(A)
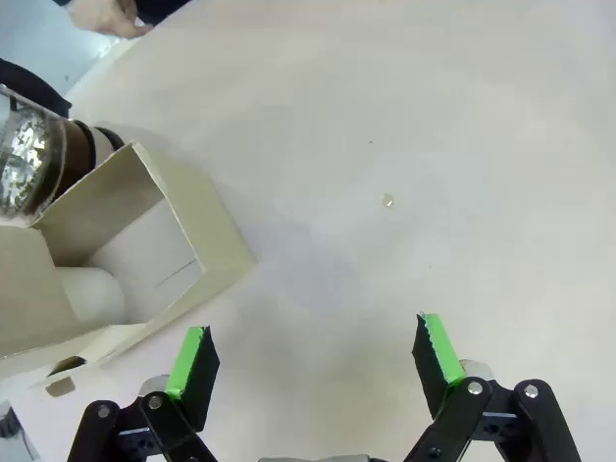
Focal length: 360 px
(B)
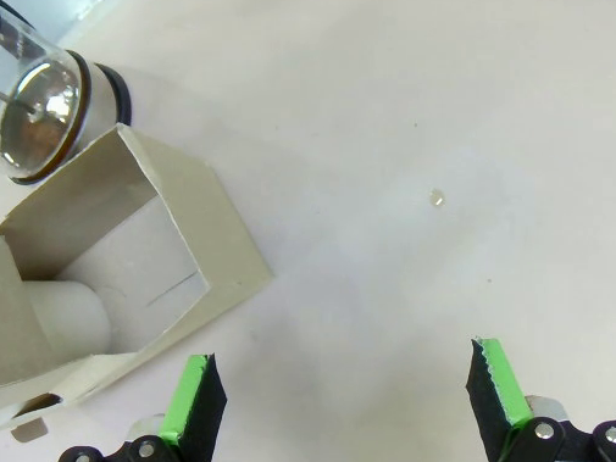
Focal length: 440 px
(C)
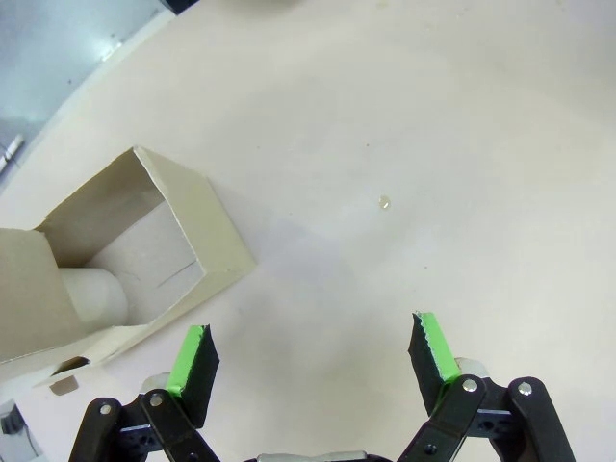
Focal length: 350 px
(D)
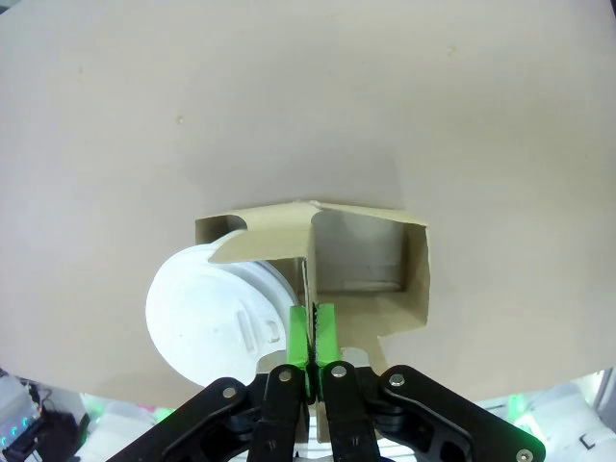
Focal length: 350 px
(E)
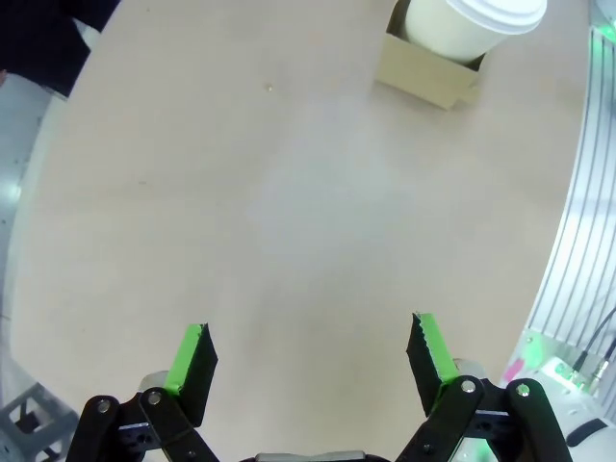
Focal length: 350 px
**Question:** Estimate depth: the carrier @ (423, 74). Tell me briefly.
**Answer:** Maybe 266 mm.

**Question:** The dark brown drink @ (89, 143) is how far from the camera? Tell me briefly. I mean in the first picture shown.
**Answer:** 208 mm.

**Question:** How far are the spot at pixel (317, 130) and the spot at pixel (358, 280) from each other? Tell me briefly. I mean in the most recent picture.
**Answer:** roughly 149 mm

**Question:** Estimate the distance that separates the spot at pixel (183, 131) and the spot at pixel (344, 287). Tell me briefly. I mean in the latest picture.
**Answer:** Estimated: 228 mm.

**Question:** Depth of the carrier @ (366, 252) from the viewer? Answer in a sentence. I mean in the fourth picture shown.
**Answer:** That's 338 mm.

